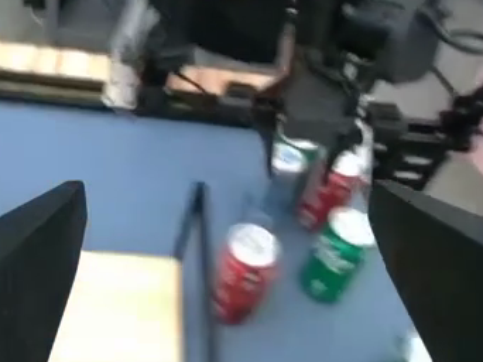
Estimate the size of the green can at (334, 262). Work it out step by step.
True span: about 13.1 cm
Edges: (315, 299), (361, 212)
Apparent span = sqrt((361 - 315)^2 + (299 - 212)^2) = 98 px
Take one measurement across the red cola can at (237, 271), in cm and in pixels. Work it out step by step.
True span: about 6.0 cm
Edges: (217, 265), (270, 283)
Apparent span = sqrt((270 - 217)^2 + (283 - 265)^2) = 56 px
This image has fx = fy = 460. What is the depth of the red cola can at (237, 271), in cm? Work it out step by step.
Distance from the camera = focal length * true span / apparent span = 460 * 6.0 / 56 = 49.3 cm
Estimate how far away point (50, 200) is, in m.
0.093
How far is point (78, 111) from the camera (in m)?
0.832
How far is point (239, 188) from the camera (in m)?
0.751
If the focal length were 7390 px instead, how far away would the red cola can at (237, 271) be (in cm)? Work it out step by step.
Distance from the camera = focal length * true span / apparent span = 7390 * 6.0 / 56 = 791.8 cm
